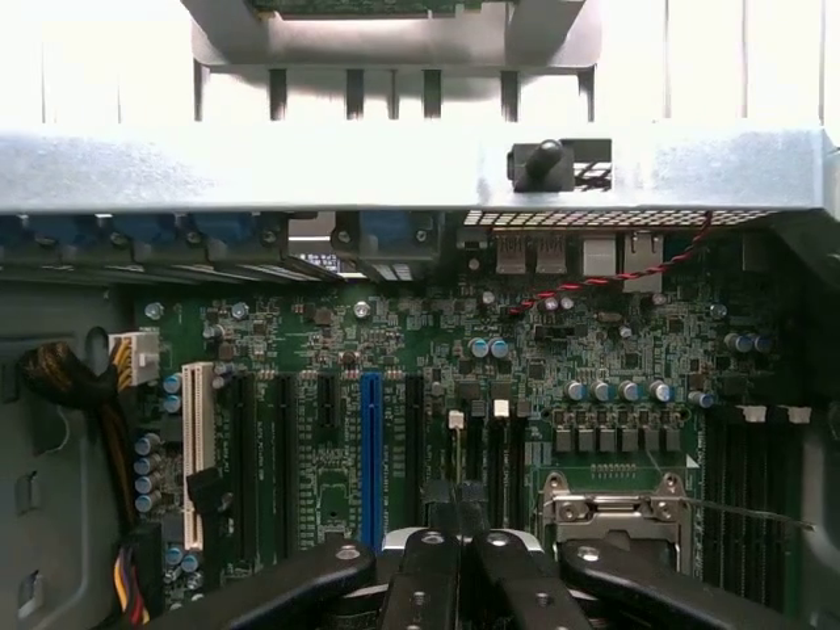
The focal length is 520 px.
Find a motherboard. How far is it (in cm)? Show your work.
Position in the image: (339, 399)
Edges: (141, 422), (799, 422)
Size in the image = 799 - 141 = 658 px
True size ≈ 32.1 cm
Distance = focal length · true size / size in the image = 520 · 32.1 / 658 = 25.4 cm
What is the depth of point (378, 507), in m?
0.246
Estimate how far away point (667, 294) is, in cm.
24.9
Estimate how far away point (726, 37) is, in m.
0.260
